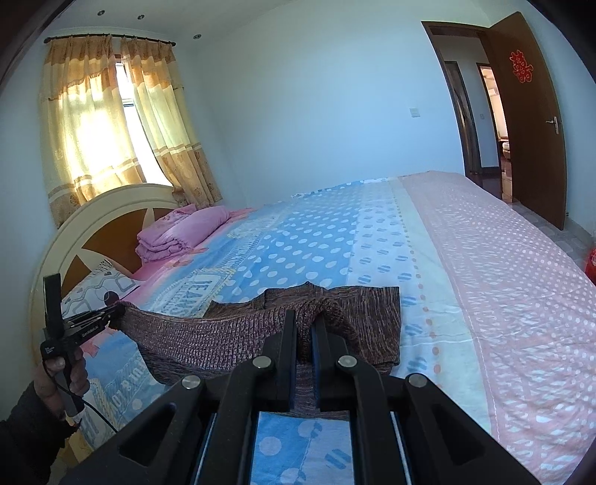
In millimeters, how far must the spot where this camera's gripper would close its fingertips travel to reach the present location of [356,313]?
284

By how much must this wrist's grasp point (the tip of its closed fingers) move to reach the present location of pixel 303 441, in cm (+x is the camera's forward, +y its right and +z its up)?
(8.7, 0.3, -19.1)

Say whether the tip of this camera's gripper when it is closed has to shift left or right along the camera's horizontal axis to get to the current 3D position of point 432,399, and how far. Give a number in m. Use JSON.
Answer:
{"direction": "right", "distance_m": 0.040}

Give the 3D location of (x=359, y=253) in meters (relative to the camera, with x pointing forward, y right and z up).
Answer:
(0.590, 0.155, 0.010)

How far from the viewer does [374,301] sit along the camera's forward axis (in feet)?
1.29

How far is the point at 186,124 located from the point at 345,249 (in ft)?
6.34

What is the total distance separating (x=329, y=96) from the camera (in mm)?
1823

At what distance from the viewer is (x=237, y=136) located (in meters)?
2.27

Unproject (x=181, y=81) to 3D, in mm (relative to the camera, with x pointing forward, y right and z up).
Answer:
(1547, -1184, 1748)

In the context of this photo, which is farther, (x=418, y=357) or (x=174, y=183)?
(x=174, y=183)

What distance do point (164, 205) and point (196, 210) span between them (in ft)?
0.87

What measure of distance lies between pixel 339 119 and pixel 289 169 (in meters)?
0.74

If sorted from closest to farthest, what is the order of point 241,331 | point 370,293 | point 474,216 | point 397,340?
1. point 241,331
2. point 397,340
3. point 370,293
4. point 474,216

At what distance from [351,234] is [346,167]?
1.67 metres

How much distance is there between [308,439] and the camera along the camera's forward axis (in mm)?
217

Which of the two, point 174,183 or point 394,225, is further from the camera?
point 174,183

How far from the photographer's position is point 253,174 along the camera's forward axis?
8.036ft

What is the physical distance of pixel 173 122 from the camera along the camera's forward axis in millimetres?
1491

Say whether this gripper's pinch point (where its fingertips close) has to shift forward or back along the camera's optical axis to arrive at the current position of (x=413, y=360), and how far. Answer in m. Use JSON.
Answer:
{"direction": "forward", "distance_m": 0.146}

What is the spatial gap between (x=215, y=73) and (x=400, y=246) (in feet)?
9.20

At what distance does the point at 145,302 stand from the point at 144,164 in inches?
45.72

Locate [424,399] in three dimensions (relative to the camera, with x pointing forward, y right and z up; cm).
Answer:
(5.3, 3.8, -4.4)

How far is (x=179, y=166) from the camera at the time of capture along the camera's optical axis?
154.3cm

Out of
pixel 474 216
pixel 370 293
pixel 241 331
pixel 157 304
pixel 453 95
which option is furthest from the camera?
pixel 453 95

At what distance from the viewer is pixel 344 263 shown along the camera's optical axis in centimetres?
56.6

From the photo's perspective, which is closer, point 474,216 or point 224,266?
point 474,216

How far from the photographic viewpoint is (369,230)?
69.9cm
